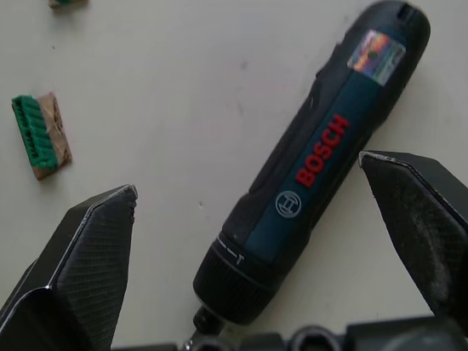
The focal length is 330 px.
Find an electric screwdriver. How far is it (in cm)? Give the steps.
Position in the image: (263, 237)
Endpoints: (273, 150), (336, 189)
Size in pixels = sqrt((336 - 273)^2 + (189 - 150)^2) = 74 px
Real size ≈ 3.3 cm
Distance = focal length * real size / size in pixels = 330 * 3.3 / 74 = 14.7 cm
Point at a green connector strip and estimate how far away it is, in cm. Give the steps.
Position in the image: (42, 156)
Endpoints: (22, 95), (46, 168)
Size in pixels = sqrt((46 - 22)^2 + (168 - 95)^2) = 77 px
Real size ≈ 4.5 cm
Distance = focal length * real size / size in pixels = 330 * 4.5 / 77 = 19.3 cm
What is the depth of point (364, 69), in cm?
14.5
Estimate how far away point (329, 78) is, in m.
0.151
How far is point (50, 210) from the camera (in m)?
0.193
